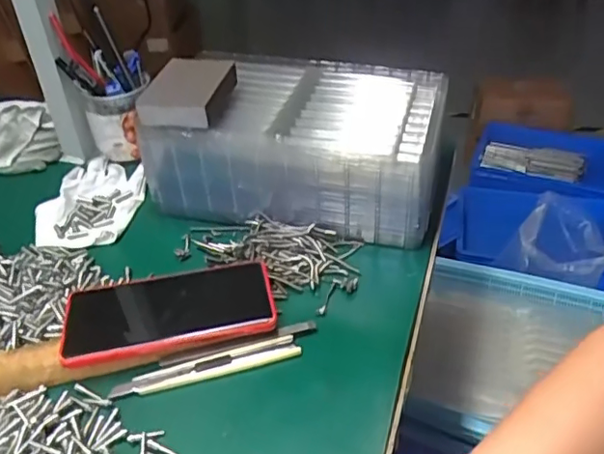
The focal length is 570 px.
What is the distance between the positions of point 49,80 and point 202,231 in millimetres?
235

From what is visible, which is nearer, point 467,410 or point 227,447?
point 227,447

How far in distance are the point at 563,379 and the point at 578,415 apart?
0.032 m

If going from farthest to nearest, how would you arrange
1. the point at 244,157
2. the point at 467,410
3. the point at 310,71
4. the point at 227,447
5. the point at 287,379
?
the point at 467,410 → the point at 310,71 → the point at 244,157 → the point at 287,379 → the point at 227,447

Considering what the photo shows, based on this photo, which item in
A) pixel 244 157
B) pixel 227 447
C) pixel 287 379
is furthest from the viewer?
pixel 244 157

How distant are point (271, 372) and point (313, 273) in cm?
10.3

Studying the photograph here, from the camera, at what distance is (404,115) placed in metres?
0.529

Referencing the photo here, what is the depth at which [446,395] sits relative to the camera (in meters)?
0.742

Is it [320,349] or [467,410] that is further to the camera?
[467,410]

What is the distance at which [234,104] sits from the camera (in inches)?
21.63

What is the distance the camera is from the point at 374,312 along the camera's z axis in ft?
1.616

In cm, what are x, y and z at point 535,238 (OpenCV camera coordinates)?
(46.9, 2.2, 115.6)

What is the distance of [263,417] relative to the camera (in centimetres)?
40.4

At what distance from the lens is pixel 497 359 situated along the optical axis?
77.5 centimetres

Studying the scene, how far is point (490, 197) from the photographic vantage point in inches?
56.79

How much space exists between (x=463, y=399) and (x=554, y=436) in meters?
0.460

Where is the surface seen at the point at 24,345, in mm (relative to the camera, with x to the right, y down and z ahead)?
(-216, 92, 447)

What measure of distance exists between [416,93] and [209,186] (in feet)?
0.735

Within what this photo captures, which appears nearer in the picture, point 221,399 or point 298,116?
point 221,399

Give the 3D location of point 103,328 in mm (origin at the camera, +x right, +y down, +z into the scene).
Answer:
(-276, 142, 799)

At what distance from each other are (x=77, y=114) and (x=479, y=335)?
59.4 cm

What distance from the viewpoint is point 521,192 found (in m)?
1.465

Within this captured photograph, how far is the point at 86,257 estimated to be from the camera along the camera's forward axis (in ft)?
1.757
